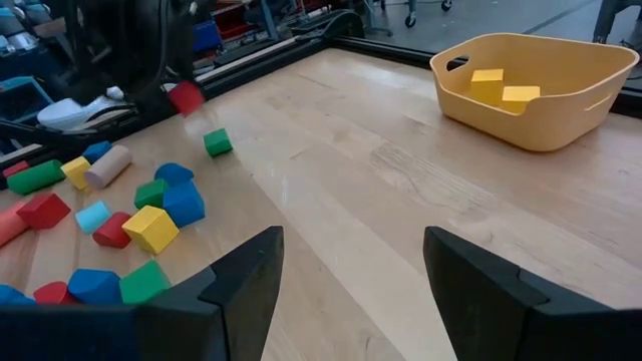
**For the red block @ 45,210 to have a larger x coordinate than the green cube @ 145,282, which way must the x-axis increase across the image: right or left?**
left

**Suppose the picture is spun 180°: on which side of the red block @ 45,210 does the green cube @ 145,282 land, right or left?**
left

